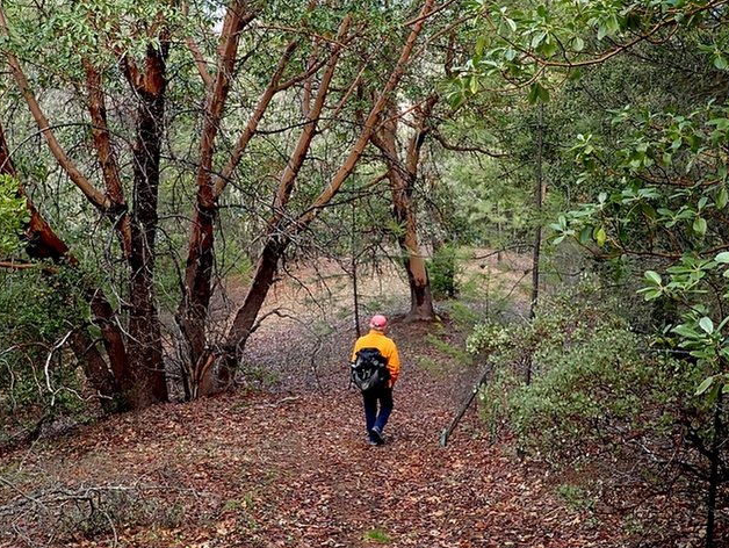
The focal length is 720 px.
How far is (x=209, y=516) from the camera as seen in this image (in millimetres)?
7088

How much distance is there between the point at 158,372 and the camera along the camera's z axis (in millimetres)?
12732

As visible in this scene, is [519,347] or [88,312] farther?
[88,312]

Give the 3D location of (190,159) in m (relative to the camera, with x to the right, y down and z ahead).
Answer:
(-2.84, -1.87, 11.98)

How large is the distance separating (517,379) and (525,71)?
5.57 m

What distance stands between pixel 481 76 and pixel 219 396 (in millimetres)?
10102

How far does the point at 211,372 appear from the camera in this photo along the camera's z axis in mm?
13521

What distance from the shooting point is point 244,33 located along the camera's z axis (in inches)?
442

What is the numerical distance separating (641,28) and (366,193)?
25.8ft

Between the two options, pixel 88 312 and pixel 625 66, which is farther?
pixel 88 312

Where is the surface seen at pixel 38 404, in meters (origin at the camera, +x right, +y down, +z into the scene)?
(-5.31, 2.13, 11.93)

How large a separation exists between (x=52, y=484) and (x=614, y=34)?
6417 mm

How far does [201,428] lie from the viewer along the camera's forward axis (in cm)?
1075

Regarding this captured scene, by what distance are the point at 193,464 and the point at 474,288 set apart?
380 inches

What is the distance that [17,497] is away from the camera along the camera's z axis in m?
7.32

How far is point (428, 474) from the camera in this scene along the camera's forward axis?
946cm

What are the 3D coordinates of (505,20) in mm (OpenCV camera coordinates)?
(853, -1531, 4360)

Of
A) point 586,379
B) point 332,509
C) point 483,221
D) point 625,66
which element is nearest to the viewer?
point 586,379

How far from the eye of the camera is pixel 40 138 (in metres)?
11.1

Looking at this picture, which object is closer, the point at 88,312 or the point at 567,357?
the point at 567,357

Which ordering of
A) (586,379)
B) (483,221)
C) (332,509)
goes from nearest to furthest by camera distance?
(586,379) < (332,509) < (483,221)

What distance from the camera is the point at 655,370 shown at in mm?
5875

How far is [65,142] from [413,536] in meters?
8.48
